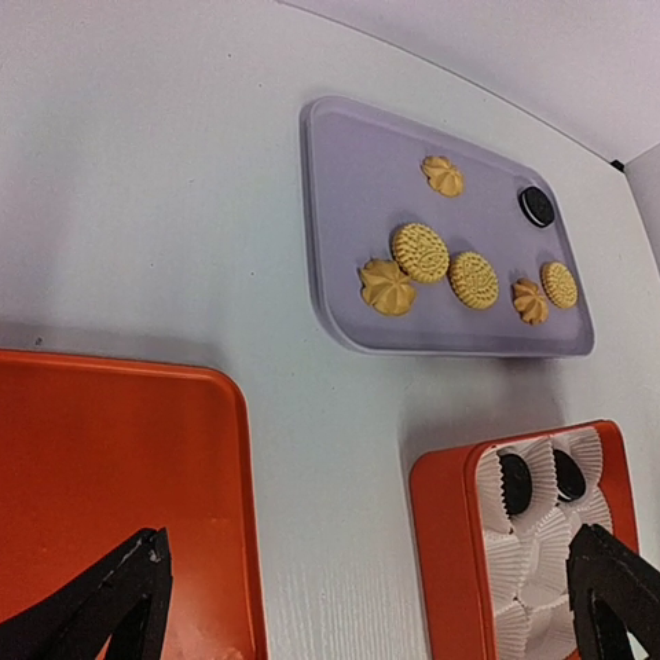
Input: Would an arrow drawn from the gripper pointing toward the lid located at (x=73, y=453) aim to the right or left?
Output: left
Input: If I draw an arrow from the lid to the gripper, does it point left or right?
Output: right
